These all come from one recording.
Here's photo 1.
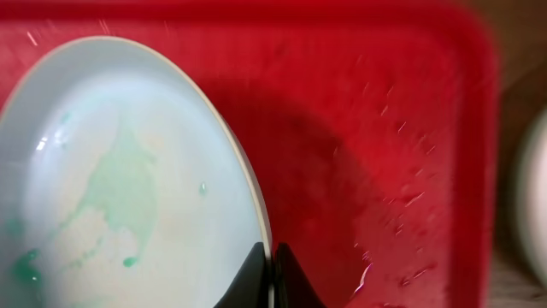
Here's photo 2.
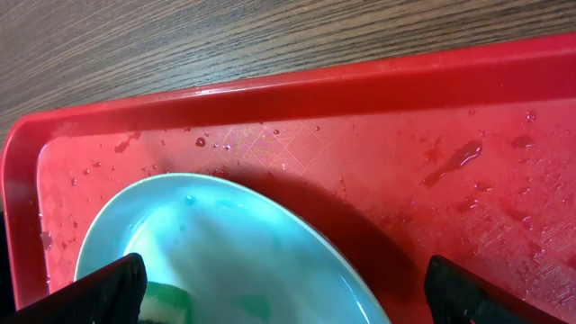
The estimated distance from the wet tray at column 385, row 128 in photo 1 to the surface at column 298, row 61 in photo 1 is 8 cm.
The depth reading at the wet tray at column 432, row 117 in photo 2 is 10 cm.
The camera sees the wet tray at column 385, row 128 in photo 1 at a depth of 19 cm.
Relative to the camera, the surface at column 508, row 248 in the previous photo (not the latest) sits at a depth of 19 cm.
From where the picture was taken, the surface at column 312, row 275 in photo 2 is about 12 cm away.
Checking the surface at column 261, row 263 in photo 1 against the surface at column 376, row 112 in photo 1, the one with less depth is the surface at column 261, row 263 in photo 1.
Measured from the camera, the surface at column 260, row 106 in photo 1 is 19 cm away.
